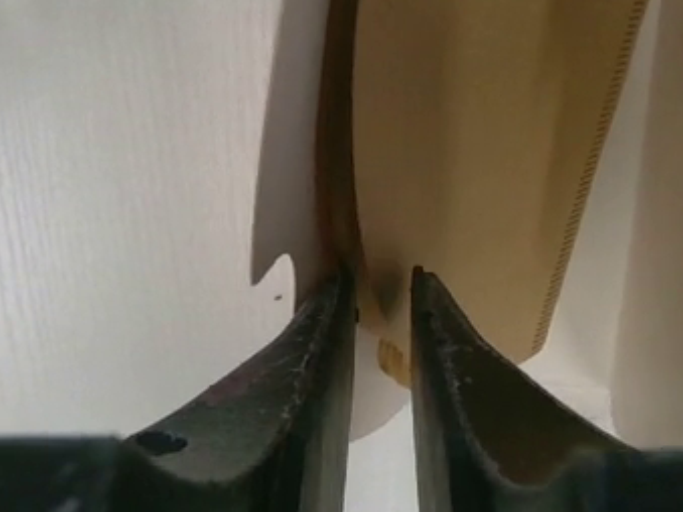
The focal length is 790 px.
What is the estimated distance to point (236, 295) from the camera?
232 millimetres

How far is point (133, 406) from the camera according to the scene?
0.818ft

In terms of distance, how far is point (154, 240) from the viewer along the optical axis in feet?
0.750

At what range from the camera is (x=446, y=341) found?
107mm

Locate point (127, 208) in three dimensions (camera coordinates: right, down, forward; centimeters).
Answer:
(-5.9, -1.4, 22.6)

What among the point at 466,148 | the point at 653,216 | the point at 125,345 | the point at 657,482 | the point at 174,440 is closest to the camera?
the point at 657,482

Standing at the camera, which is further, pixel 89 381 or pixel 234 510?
pixel 89 381

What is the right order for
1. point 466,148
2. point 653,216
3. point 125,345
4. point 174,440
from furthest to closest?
point 125,345, point 653,216, point 466,148, point 174,440

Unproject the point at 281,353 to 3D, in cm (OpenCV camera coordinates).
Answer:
(-0.8, 1.2, 10.4)

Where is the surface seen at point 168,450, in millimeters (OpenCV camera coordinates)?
(-15, 17, 73)

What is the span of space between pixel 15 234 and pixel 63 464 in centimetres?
21.4

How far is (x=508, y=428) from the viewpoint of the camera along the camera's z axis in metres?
0.080

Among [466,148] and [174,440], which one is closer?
[174,440]

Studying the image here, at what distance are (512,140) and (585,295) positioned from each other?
64 millimetres

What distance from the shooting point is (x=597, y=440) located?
0.077m

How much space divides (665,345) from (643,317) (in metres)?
0.010

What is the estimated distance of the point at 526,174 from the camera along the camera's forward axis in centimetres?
18.6

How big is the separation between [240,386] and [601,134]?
0.436 feet

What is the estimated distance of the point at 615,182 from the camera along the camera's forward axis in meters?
0.208

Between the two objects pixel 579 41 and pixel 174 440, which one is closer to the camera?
pixel 174 440

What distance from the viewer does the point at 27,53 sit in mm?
212

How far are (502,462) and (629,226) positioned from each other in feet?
0.530

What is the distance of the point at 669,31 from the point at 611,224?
2.13 inches
